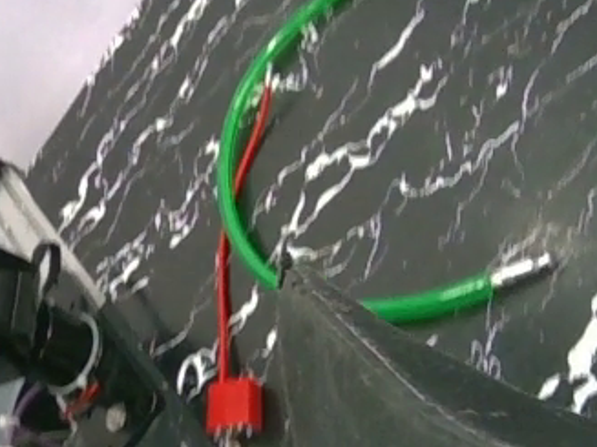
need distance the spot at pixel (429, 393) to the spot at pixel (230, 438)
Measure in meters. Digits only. 0.440
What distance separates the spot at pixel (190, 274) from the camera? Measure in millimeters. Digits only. 604
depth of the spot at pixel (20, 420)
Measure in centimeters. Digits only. 64.7
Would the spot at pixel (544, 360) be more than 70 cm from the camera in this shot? no
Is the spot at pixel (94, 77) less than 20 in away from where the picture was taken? no
